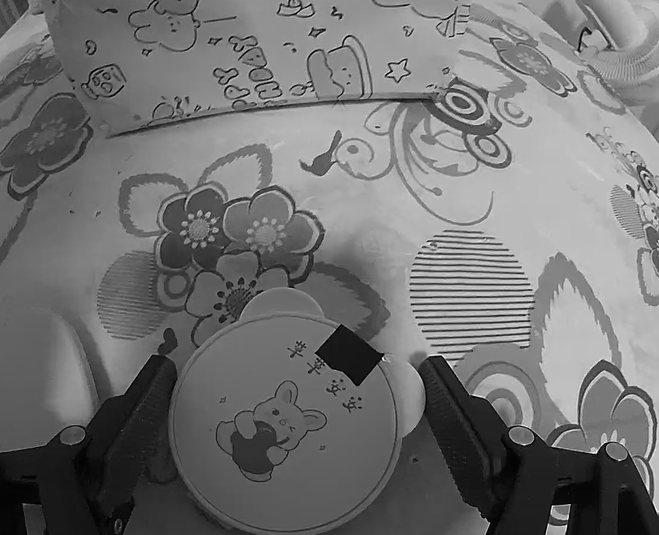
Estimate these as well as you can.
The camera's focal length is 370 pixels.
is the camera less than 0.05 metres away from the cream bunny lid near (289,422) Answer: nope
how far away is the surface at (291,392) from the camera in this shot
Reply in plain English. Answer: The range from the camera to the surface at (291,392) is 0.107 metres.
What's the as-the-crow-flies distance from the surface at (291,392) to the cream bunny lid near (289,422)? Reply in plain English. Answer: The direct distance between the surface at (291,392) and the cream bunny lid near (289,422) works out to 0.009 metres.
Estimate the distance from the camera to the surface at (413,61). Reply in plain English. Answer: The depth of the surface at (413,61) is 0.162 metres.
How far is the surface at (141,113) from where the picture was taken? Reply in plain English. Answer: The surface at (141,113) appears at a camera distance of 0.156 metres.
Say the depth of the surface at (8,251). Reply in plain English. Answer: The surface at (8,251) has a depth from the camera of 0.131 metres.
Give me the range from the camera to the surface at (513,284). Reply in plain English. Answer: The surface at (513,284) has a depth from the camera of 0.143 metres.
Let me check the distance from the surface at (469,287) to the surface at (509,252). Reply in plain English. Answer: distance from the surface at (469,287) to the surface at (509,252) is roughly 0.030 metres
